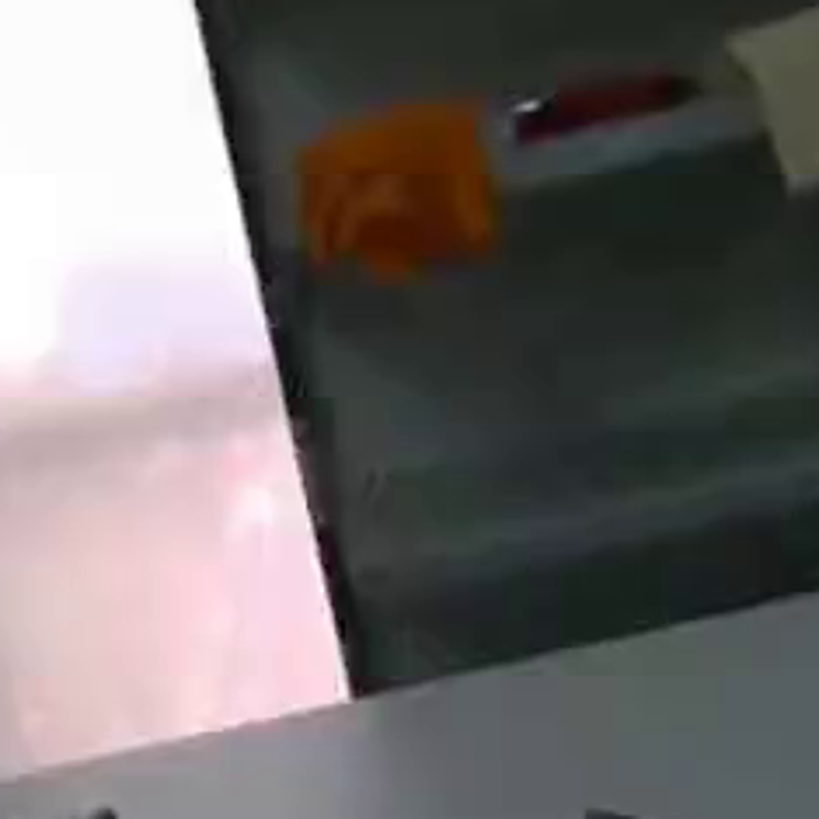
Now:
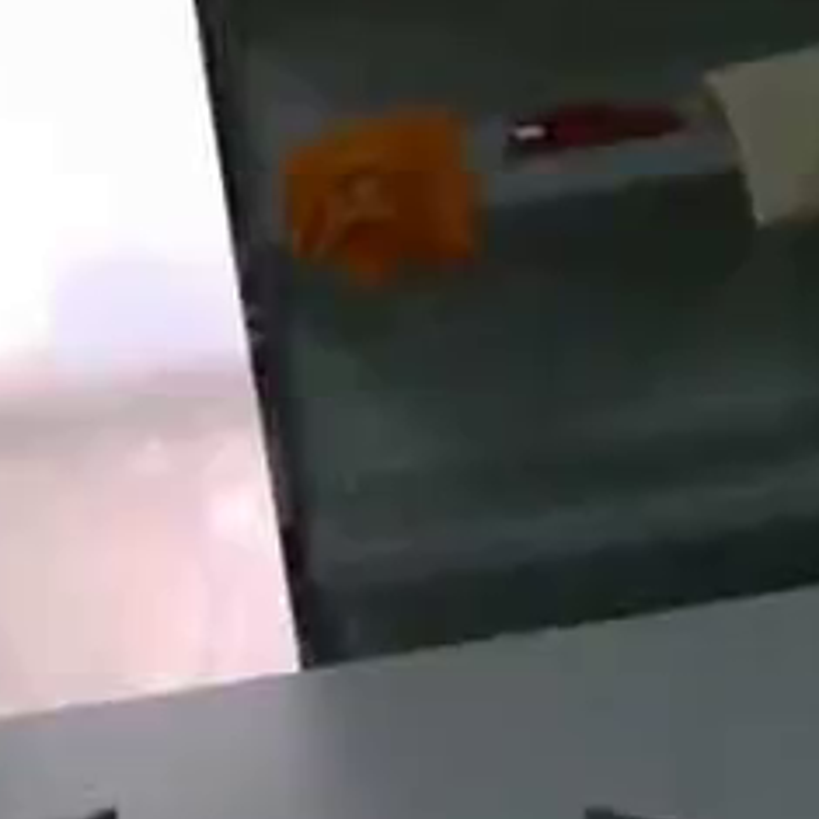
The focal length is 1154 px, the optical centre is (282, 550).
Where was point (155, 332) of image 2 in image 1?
[166, 334]
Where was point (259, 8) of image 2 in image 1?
[257, 1]
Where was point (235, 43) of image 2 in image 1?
[235, 38]
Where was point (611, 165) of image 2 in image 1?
[634, 139]
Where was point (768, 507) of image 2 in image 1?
[817, 480]
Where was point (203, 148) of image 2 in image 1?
[209, 147]
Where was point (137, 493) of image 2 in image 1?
[164, 501]
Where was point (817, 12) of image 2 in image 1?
out of view
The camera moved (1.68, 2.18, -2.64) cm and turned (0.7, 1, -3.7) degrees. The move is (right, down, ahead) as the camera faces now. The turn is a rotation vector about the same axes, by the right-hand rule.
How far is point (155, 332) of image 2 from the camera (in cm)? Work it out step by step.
Match in image 1: (166, 334)
Lens distortion: small
With the camera's turn undone = (166, 334) rotated by (-0.7, -1, 3.7) degrees = (160, 341)
Disparity in y = 341 - 332 = 9 px, too small to triangulate
Depth ≈ 170.6 cm
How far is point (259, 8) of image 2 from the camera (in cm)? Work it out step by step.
Match in image 1: (257, 1)
Lens distortion: small
With the camera's turn undone = (257, 1) rotated by (-0.7, -1, 3.7) degrees = (272, 17)
Disparity in x = 272 - 259 = 13 px
Pixels from centre = 272 - 282 = -10 px
Depth = (focal length · move right - pixels from centre · move ahead) / disparity = (1154 · 1.68 - (-10) · (-2.64)) / 13 = (1938.72 - 26.4) / 13 = 1912.32 / 13 = 147.1 cm
